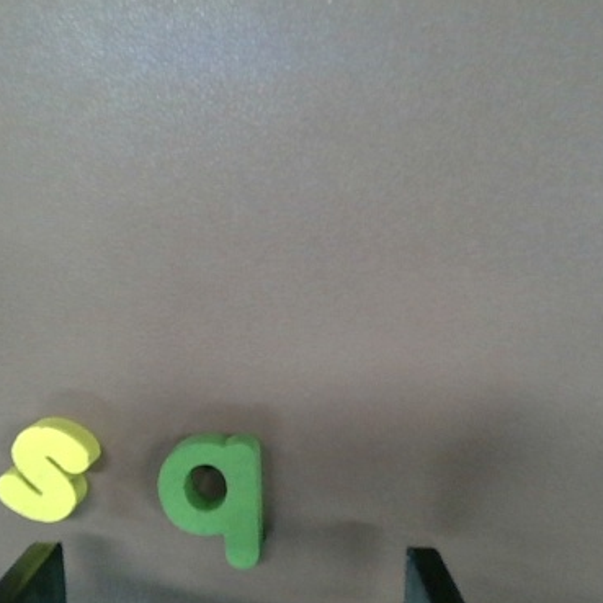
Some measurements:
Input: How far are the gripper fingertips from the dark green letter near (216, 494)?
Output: About 2.1cm
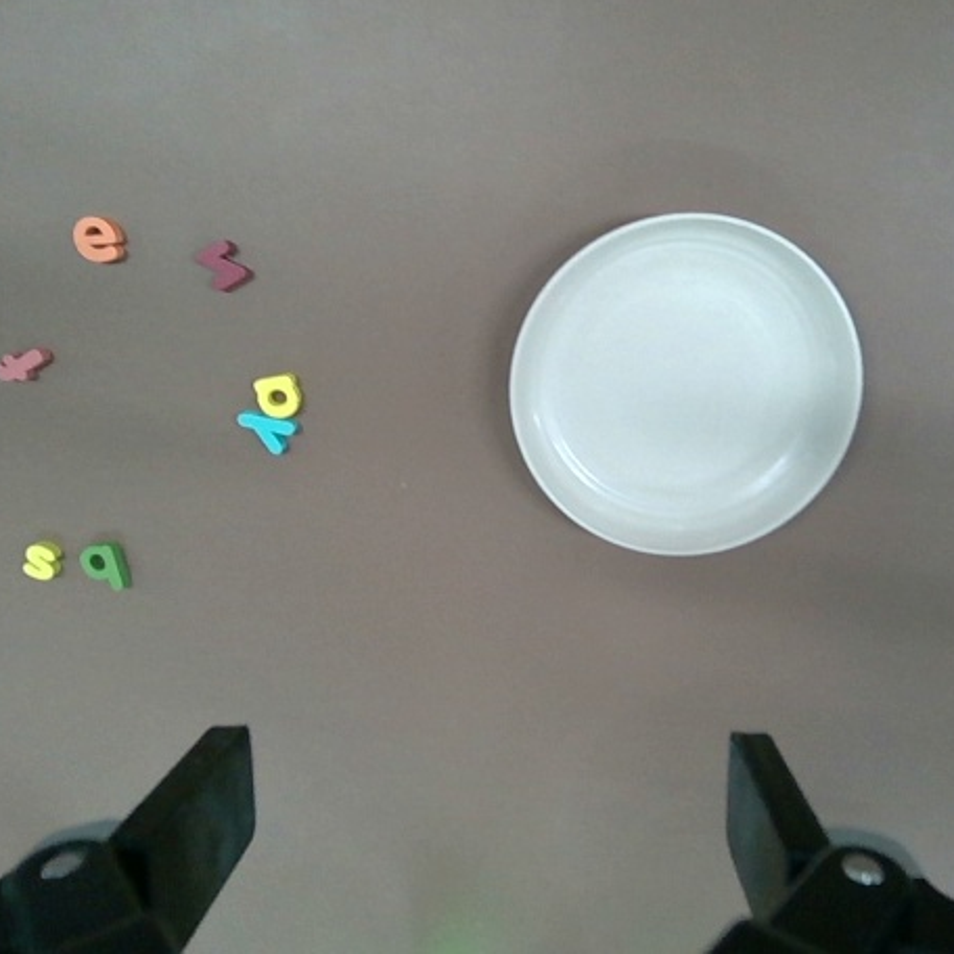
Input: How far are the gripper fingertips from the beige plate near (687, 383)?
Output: About 34.3cm
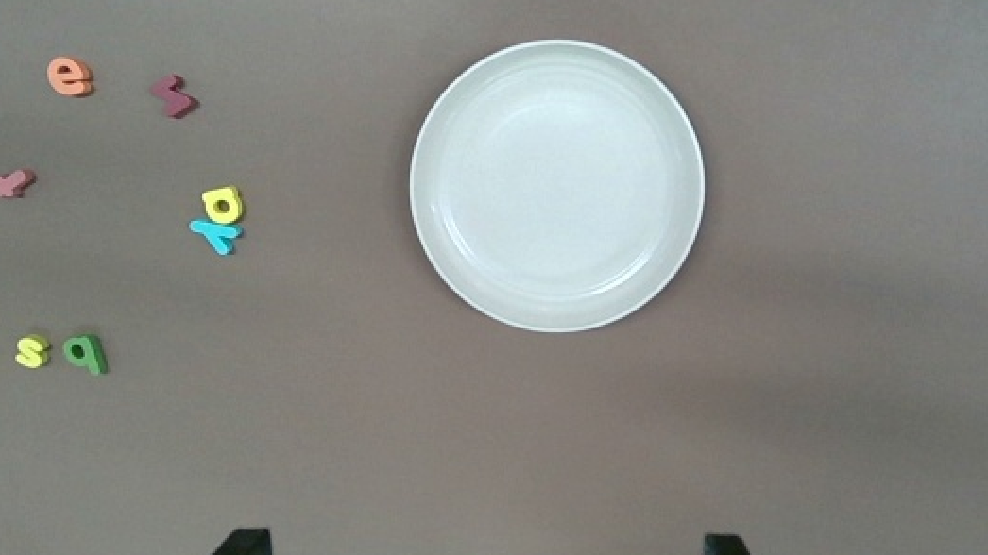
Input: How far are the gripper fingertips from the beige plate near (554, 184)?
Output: About 37.3cm
